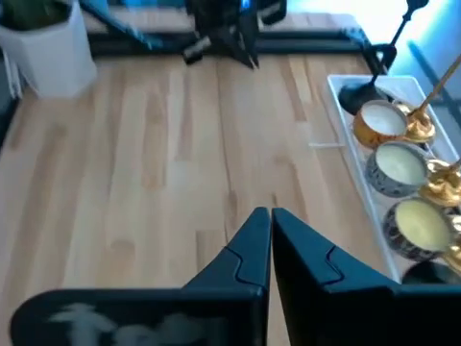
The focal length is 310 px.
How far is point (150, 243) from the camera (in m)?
0.457
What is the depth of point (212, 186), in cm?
51.6
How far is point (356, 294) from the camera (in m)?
0.048
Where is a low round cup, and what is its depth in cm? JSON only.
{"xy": [397, 169], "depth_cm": 34.0}
